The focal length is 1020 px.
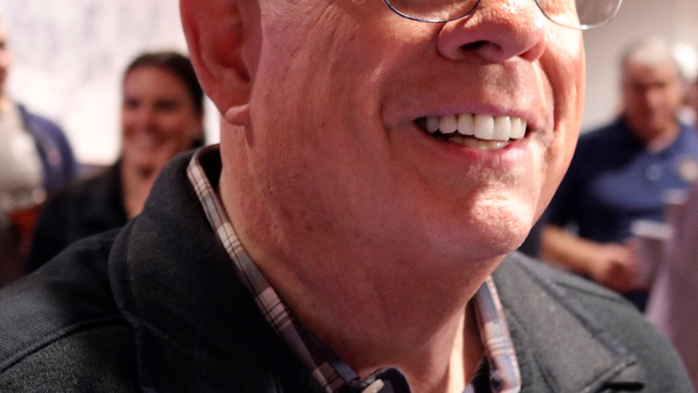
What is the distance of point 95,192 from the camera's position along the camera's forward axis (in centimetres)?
255

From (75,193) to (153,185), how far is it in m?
1.56

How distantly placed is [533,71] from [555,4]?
9 cm

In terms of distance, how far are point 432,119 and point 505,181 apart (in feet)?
0.29

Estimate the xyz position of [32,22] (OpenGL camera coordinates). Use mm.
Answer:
(-1370, 753, -4440)

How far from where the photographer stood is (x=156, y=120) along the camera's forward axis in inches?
102

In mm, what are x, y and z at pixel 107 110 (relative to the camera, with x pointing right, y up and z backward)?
(-1035, 373, -4407)

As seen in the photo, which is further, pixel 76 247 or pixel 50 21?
pixel 50 21

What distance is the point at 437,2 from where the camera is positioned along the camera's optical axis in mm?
910

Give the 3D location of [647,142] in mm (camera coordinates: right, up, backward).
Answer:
(1030, 184, -3457)

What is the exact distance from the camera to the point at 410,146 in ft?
2.98

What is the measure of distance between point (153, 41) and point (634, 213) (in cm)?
212

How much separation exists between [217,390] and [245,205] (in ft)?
0.63

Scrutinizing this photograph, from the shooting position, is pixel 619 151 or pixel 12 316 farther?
pixel 619 151

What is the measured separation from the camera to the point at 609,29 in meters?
6.04

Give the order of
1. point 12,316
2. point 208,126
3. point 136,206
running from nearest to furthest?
1. point 12,316
2. point 136,206
3. point 208,126

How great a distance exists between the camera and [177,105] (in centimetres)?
262

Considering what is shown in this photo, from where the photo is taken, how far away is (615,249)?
326 cm

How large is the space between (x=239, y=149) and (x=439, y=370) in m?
0.31

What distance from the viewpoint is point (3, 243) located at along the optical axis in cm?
276

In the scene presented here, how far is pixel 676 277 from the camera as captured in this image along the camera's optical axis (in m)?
2.84

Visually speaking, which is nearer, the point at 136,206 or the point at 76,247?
the point at 76,247

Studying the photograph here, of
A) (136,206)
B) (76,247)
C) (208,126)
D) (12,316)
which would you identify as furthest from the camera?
(208,126)
